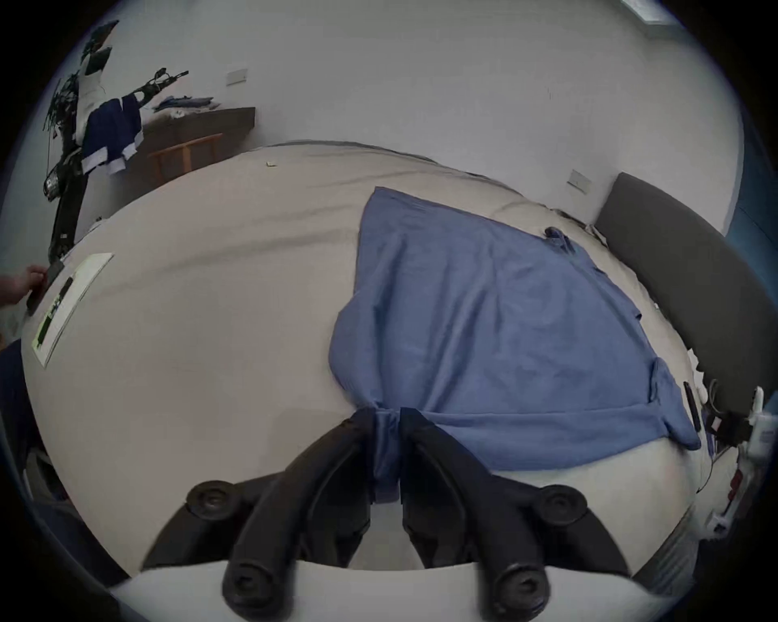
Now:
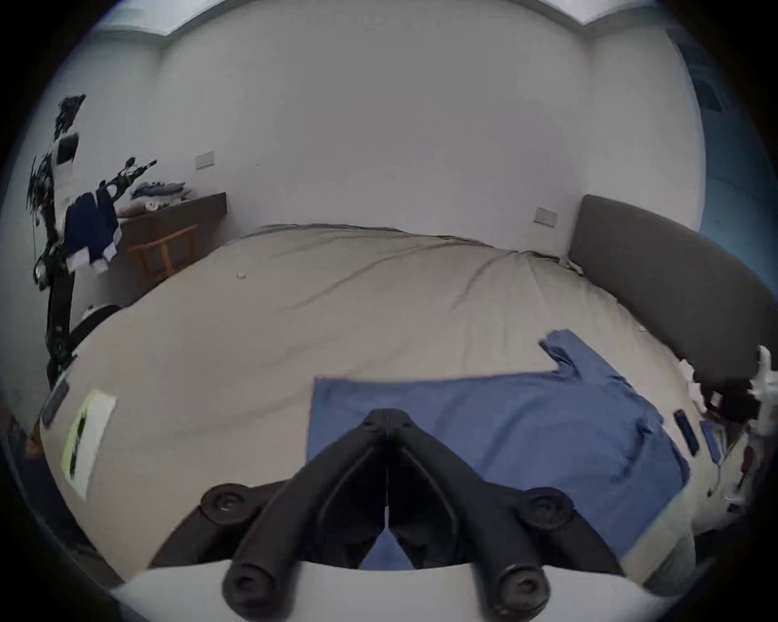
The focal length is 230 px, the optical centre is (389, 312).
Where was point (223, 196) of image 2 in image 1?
[252, 110]
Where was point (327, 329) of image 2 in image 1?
[365, 200]
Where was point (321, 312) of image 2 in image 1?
[359, 190]
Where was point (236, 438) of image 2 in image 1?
[250, 268]
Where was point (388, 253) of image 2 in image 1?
[423, 170]
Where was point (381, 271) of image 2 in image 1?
[418, 179]
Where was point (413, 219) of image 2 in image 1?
[447, 152]
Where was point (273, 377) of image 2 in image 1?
[304, 223]
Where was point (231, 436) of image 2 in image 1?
[243, 266]
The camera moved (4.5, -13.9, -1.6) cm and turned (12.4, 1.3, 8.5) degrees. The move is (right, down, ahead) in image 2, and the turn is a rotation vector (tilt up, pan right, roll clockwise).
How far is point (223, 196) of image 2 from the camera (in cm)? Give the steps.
In image 1: (252, 110)
Lens distortion: too large to triangulate
Depth by eye ~ 107.1 cm
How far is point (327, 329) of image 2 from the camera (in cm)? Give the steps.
In image 1: (365, 200)
Lens distortion: too large to triangulate
Depth by eye ~ 43.2 cm
